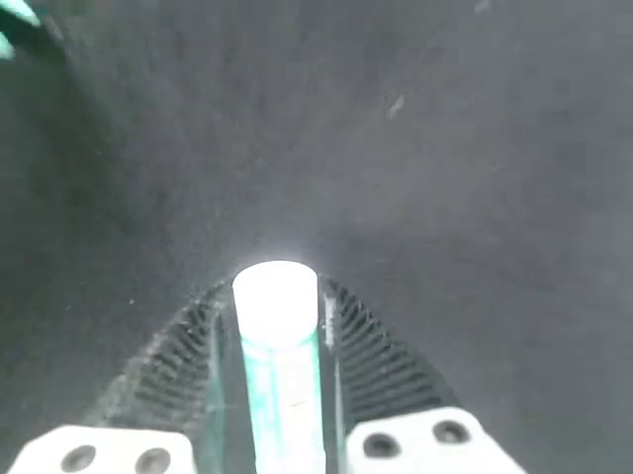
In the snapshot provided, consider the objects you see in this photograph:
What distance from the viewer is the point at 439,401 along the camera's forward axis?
0.086 m

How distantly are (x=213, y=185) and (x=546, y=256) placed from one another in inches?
5.07

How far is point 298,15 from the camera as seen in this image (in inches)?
5.86

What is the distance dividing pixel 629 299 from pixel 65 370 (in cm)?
21.8

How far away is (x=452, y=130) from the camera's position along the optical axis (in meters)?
0.161

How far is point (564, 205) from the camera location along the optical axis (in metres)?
0.172

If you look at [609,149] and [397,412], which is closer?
[397,412]

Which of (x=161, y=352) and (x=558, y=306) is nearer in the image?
(x=161, y=352)

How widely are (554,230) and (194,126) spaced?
0.139 meters

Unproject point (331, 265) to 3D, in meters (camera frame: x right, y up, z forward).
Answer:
(0.008, -0.012, 0.165)

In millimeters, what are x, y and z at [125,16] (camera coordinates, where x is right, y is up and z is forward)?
(-59, 69, 143)

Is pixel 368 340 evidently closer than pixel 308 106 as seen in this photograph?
Yes

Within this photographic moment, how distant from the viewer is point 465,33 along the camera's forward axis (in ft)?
0.511

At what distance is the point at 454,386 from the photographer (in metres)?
0.179

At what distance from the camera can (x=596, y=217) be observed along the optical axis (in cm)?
17.4

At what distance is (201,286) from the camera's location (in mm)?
160
